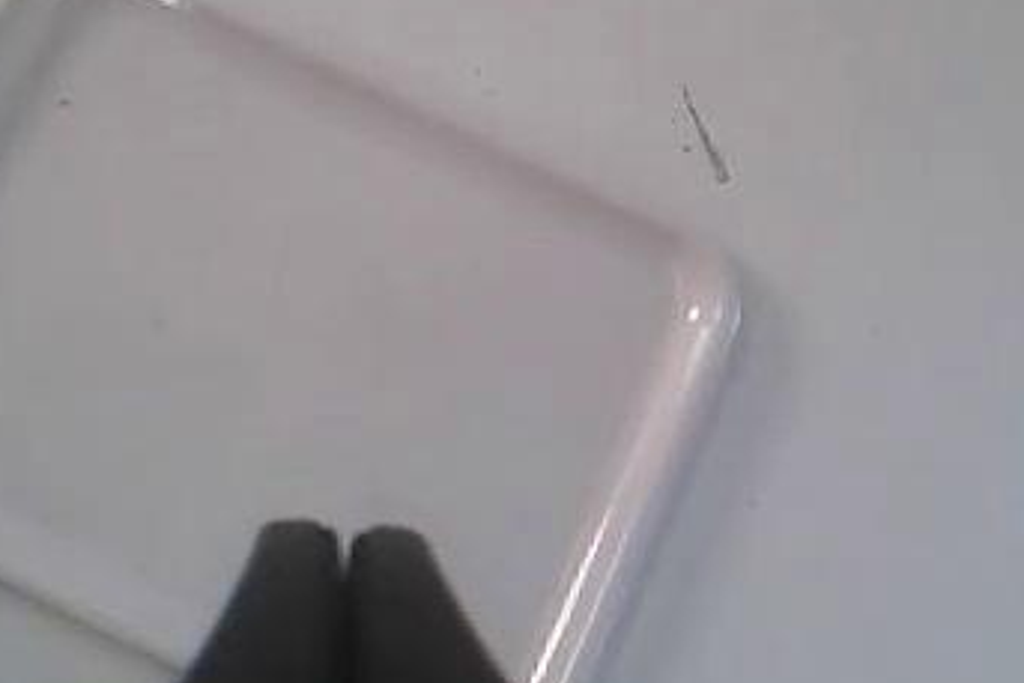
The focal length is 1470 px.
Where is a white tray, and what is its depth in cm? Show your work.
Location: (165, 293)
Endpoints: (124, 641), (384, 100)
Size in pixels = √((384 − 124)² + (641 − 100)²) = 600 px
Physical size ≈ 19.5 cm
Distance = focal length × physical size ÷ size in pixels = 1470 × 19.5 ÷ 600 = 47.8 cm
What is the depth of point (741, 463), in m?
0.465
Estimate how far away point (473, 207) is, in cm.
48.6
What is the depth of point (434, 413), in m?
0.466
